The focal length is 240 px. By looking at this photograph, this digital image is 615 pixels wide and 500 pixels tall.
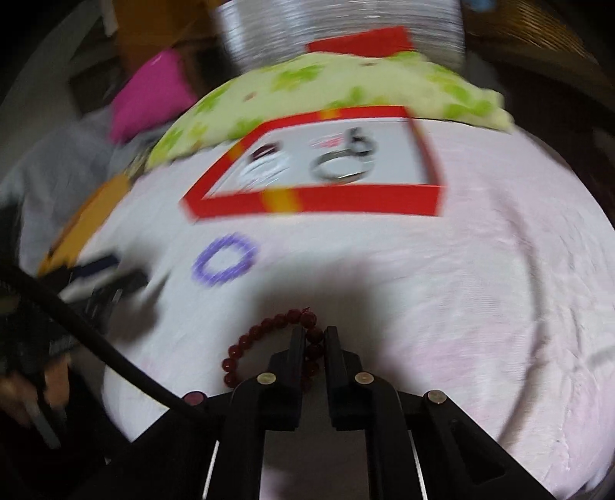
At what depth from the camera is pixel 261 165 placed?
0.949 ft

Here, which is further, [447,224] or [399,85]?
[399,85]

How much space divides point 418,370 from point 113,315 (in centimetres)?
28.8

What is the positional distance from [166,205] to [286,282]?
11.02 inches

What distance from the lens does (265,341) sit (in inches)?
5.55

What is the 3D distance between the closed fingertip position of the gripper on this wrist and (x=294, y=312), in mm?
20

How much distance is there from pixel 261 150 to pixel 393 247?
270 millimetres

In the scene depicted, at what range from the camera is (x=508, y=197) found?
176 millimetres

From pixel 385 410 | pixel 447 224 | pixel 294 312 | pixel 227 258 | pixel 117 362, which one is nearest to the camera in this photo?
pixel 117 362

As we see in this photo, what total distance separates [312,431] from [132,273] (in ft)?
0.574

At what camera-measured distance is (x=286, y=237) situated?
0.193 m

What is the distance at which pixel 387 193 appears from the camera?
175mm

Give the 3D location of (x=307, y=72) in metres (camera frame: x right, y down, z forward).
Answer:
(-0.008, -0.416, 0.367)

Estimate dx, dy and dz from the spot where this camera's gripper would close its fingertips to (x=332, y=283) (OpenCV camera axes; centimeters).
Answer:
(1.3, -2.8, 2.7)

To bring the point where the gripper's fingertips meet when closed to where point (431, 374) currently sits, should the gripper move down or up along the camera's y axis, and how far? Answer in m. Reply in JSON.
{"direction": "down", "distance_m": 0.019}

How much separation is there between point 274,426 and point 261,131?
44.8cm

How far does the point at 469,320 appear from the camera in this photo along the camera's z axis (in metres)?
0.118

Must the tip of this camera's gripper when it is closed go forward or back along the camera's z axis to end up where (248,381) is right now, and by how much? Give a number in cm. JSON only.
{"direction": "back", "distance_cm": 5.3}

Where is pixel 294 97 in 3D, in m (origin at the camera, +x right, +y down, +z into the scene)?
(-0.033, -0.337, 0.370)

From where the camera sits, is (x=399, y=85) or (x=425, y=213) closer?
(x=425, y=213)

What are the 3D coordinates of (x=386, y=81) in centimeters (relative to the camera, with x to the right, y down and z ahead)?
(13.7, -34.6, 31.2)

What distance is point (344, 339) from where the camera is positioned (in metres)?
0.131

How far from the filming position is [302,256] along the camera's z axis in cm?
17.6

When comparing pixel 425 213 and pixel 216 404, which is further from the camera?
pixel 425 213

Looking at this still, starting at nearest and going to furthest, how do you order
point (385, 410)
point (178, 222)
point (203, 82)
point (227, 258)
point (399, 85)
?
point (385, 410) → point (227, 258) → point (178, 222) → point (399, 85) → point (203, 82)

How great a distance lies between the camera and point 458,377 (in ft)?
0.332

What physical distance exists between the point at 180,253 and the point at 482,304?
10.53 inches
